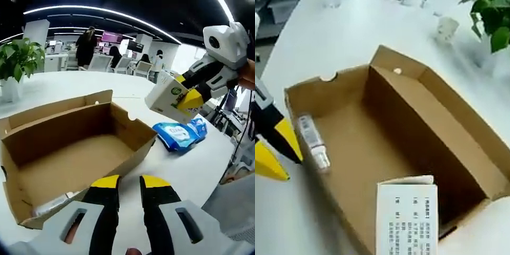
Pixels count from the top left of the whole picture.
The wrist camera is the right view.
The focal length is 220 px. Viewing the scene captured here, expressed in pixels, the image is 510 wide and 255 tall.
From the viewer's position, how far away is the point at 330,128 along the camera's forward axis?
38.2 cm

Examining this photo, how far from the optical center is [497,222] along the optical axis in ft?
0.979

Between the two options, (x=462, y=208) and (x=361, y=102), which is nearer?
(x=462, y=208)

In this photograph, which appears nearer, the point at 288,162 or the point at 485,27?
the point at 288,162

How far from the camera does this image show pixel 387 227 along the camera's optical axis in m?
0.090

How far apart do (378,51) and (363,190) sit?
0.232 metres

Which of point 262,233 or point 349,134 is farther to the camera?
point 349,134

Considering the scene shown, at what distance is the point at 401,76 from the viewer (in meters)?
0.431

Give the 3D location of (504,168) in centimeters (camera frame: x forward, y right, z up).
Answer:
(35.1, 21.8, -6.8)

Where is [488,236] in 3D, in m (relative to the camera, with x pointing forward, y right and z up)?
(0.281, 0.161, -0.163)

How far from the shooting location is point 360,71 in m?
0.374

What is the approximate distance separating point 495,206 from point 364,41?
551 mm

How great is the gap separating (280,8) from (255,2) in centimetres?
49.3

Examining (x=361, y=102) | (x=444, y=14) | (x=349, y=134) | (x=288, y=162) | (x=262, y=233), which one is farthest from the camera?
(x=444, y=14)

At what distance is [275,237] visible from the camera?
0.812ft

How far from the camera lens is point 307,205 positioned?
0.287 m

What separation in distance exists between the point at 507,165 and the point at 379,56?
299 millimetres

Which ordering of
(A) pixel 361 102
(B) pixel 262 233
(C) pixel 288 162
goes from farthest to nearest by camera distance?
1. (A) pixel 361 102
2. (C) pixel 288 162
3. (B) pixel 262 233

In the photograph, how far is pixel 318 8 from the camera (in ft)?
2.672

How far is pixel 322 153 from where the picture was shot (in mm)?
319

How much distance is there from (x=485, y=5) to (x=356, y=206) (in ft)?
1.859

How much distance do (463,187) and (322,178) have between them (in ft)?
0.566

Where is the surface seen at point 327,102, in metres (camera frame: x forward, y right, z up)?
(0.384, -0.096, 0.046)
